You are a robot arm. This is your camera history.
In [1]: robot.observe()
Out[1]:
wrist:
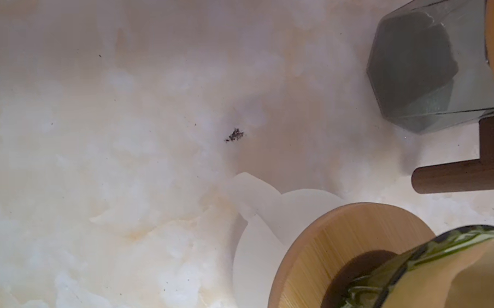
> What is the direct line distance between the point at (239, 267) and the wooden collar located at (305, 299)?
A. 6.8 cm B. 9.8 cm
B.
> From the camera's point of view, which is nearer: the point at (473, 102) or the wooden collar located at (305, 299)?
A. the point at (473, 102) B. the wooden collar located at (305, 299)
B.
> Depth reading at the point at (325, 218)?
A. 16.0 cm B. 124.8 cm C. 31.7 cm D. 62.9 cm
A.
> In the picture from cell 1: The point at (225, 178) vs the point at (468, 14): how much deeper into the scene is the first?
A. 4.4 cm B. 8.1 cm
A.
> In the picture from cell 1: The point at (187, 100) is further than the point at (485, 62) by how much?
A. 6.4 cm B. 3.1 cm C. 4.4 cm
C.
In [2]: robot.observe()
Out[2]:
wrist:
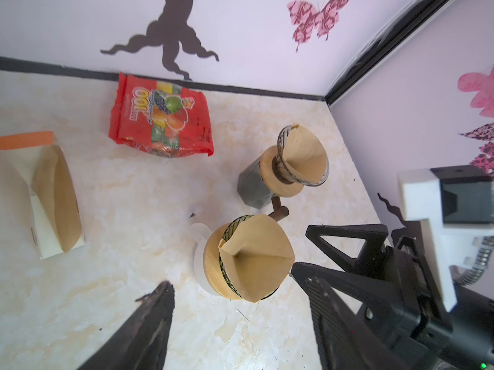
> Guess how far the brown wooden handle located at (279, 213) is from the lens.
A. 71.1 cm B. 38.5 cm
B.
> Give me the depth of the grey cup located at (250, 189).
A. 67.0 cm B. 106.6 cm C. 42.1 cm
C.
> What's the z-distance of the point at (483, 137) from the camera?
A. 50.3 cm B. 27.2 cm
A.
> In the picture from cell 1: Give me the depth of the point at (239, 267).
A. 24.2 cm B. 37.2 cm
A.
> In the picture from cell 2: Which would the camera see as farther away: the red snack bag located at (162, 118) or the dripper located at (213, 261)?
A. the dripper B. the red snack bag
B.
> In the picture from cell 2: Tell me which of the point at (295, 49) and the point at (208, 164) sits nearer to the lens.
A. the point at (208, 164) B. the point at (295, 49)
A.
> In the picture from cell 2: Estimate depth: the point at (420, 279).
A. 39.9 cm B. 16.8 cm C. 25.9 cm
B.
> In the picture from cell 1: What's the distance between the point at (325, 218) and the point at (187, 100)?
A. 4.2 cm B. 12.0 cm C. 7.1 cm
B.
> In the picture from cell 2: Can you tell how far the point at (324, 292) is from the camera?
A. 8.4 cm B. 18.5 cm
A.
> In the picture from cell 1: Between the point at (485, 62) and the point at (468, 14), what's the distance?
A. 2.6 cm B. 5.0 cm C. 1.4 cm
A.
